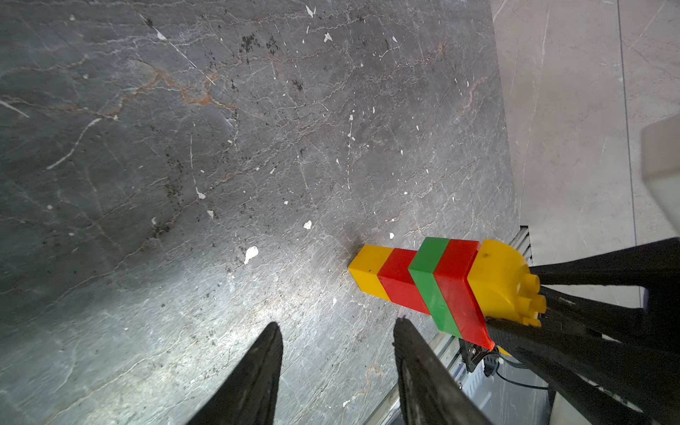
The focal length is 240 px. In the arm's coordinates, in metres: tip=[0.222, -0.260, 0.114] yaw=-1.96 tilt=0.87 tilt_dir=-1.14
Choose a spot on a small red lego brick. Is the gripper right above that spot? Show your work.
Small red lego brick: pixel (395, 278)
Going straight down, the gripper lands at: (252, 291)
Gap right in the image ≈ 0.093 m
Gap up in the image ≈ 0.006 m
Image right, in the arm's axes = (cos(yaw), sin(yaw)) = (cos(-1.96), sin(-1.96)) = (-0.379, -0.925)
Image up, in the arm's axes = (-sin(yaw), cos(yaw)) = (0.925, -0.379)
Move = gap right × image right + gap up × image up = 0.093 × (-0.379, -0.925) + 0.006 × (0.925, -0.379) = (-0.030, -0.088) m
Target = tip + move = (0.222, -0.260) + (-0.030, -0.088) = (0.192, -0.348) m
Length of the move = √((-0.030)² + (-0.088)²) = 0.093 m
Lined up (within 0.02 m)? 0.093 ≥ 0.02, so no
